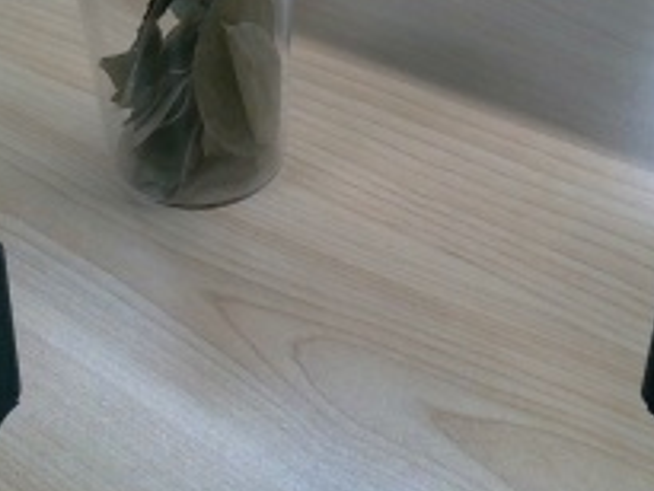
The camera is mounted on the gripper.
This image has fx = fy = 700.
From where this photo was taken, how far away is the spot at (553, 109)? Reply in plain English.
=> Around 28 cm.
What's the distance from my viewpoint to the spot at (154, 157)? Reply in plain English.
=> 22 cm.
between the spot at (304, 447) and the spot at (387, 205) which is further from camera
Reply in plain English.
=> The spot at (387, 205) lies farther out.
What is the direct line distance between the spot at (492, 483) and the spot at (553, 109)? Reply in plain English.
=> ~16 cm
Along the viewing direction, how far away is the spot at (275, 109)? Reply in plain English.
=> Depth: 22 cm.
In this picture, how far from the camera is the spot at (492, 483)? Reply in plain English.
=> Roughly 18 cm.
